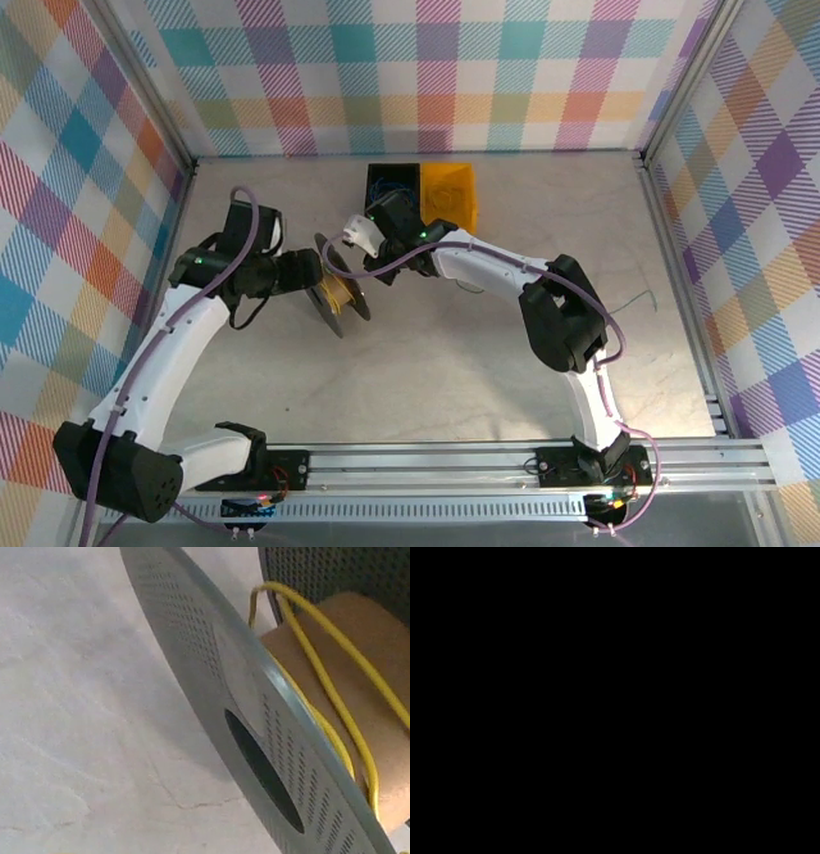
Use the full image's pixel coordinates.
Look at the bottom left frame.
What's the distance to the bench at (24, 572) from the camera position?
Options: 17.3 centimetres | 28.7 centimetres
28.7 centimetres

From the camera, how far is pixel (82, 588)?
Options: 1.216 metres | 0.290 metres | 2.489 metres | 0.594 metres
0.290 metres

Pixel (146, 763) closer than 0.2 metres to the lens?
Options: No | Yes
No

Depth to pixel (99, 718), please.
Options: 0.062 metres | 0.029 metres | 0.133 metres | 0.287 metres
0.287 metres

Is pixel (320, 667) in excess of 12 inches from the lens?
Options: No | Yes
No

